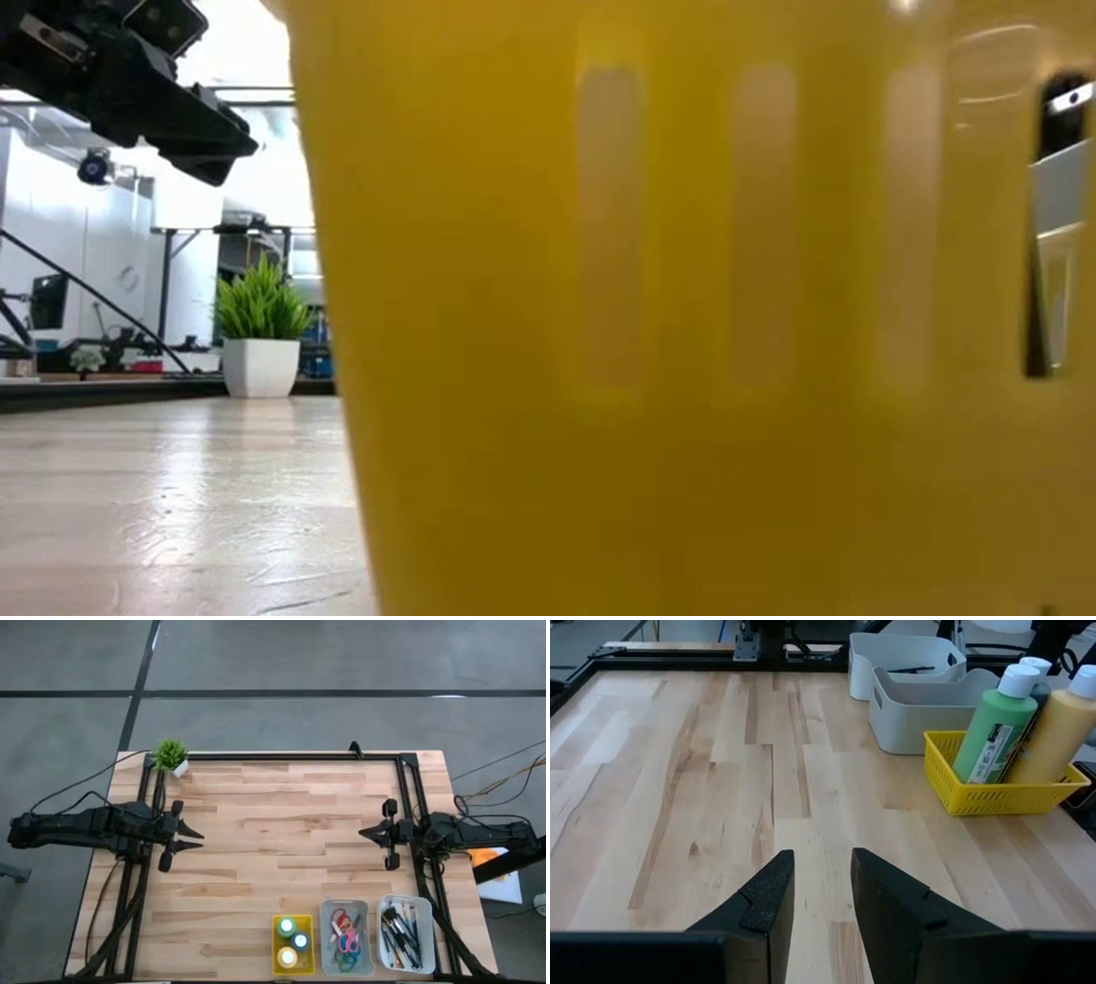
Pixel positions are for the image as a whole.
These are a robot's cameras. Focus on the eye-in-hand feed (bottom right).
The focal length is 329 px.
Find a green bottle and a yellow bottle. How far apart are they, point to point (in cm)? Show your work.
Green bottle: pixel (993, 726), depth ≈ 31.4 cm
Yellow bottle: pixel (1060, 726), depth ≈ 32.1 cm
Gap in the image plane ≈ 7.1 cm
Depth gap = 32.1 - 31.4 = 0.7 cm
Distance = √(gap in the image plane² + depth gap²) = √(7.1² + 0.7²) = 7.1 cm
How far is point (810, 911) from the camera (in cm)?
29.0
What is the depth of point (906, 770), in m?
0.454
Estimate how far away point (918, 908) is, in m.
0.066
